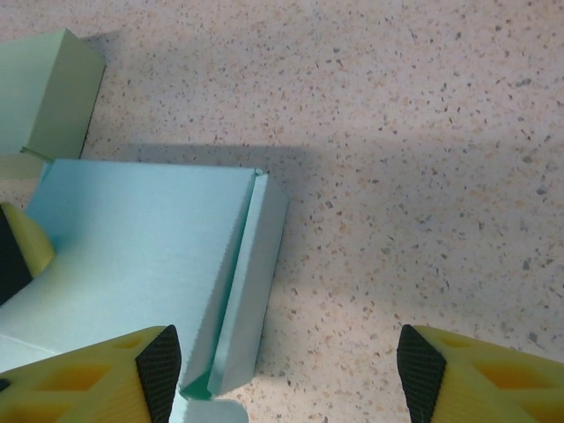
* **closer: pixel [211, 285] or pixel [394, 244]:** Pixel [211, 285]
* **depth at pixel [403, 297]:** 17.0 centimeters
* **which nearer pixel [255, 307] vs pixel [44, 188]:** Pixel [255, 307]
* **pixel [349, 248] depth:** 18.5 centimeters
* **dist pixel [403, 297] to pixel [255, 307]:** 7.3 centimeters
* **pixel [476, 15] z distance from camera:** 20.0 centimeters
